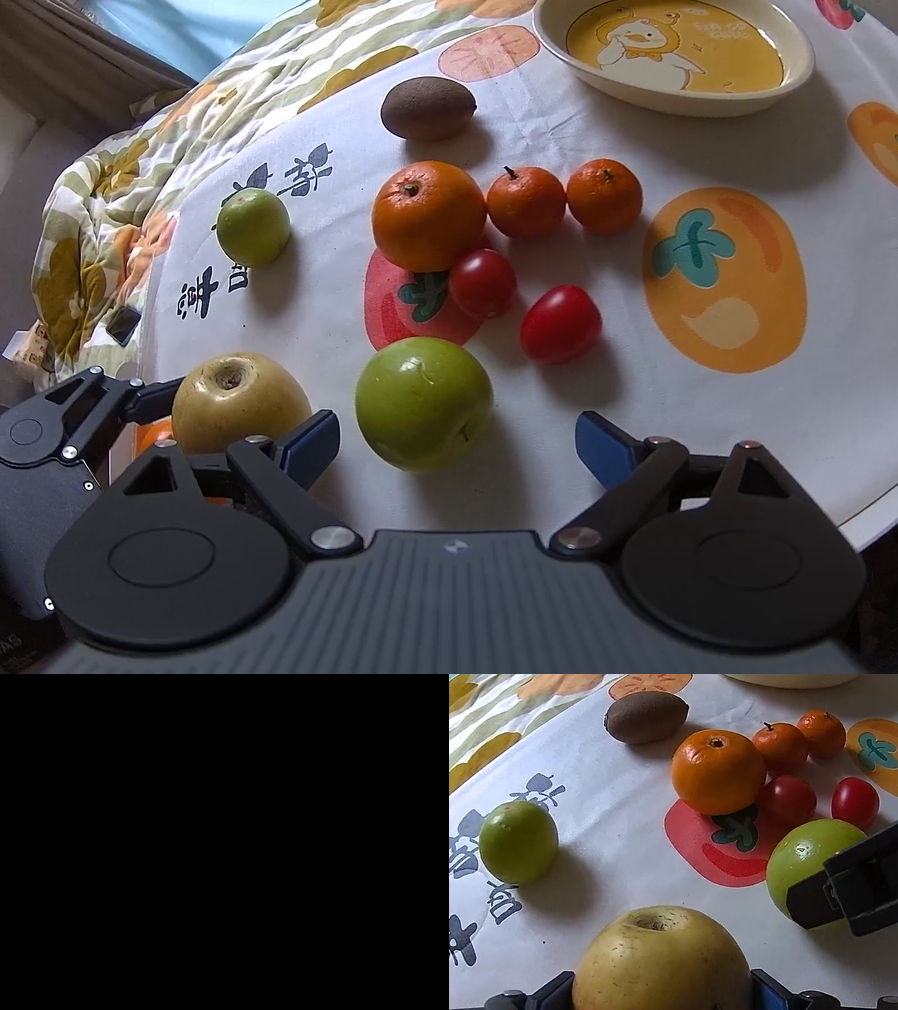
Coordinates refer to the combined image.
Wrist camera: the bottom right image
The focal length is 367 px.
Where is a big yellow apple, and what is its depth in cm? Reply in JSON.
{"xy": [662, 992], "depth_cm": 10.7}
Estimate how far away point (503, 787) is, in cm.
28.9
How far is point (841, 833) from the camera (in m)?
0.151
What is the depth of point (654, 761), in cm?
26.3
